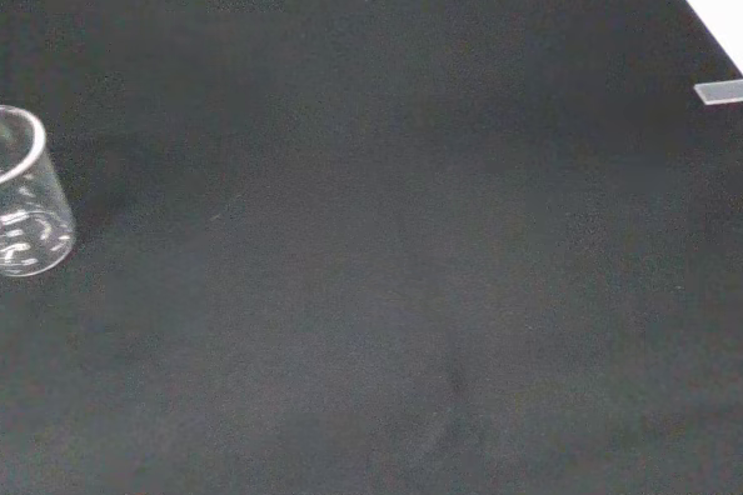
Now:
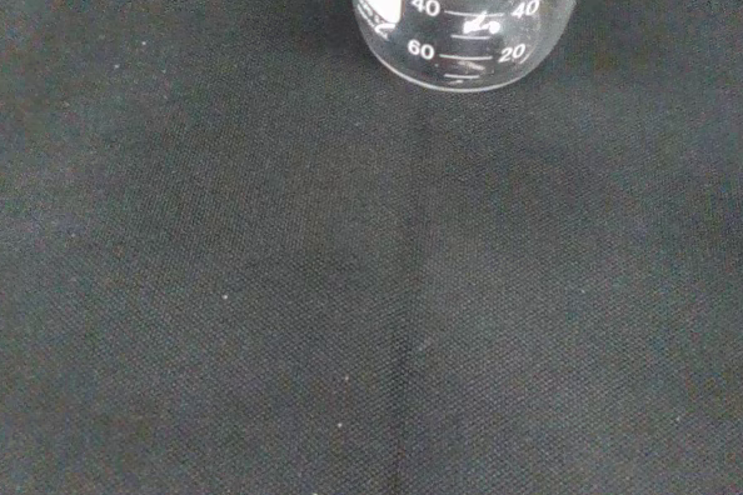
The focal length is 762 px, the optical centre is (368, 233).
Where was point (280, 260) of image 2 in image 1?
out of view
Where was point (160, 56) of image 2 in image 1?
out of view
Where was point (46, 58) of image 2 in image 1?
out of view
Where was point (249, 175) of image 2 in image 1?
out of view
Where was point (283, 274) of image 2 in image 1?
out of view
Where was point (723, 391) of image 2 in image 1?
[116, 386]
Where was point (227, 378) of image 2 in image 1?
out of view
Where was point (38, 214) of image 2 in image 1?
out of view
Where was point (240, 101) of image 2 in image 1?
out of view
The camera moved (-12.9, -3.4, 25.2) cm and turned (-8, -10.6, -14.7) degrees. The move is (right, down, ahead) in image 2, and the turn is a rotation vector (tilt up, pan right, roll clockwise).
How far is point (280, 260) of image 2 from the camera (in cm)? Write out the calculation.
Same point in image 1: out of view, so can't triangulate
Estimated depth ≈ 15.6 cm
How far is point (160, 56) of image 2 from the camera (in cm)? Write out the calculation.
Same point in image 1: out of view, so can't triangulate
Estimated depth ≈ 18.0 cm
